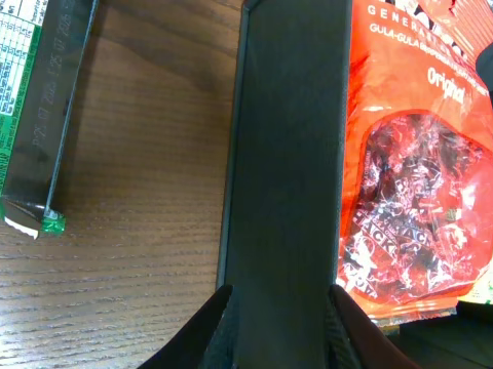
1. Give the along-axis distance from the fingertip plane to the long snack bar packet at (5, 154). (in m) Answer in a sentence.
The forward offset of the long snack bar packet at (5, 154) from the gripper's fingertips along the gripper's pointing direction is 0.032m.
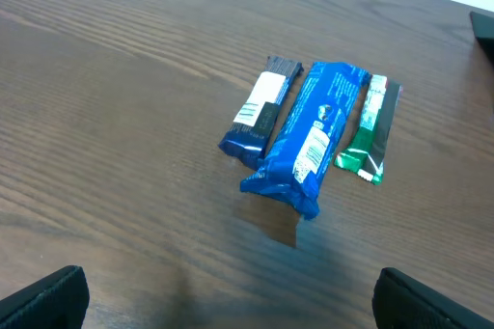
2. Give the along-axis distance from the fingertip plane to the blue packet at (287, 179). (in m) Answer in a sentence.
The forward offset of the blue packet at (287, 179) from the gripper's fingertips along the gripper's pointing direction is 0.114m.
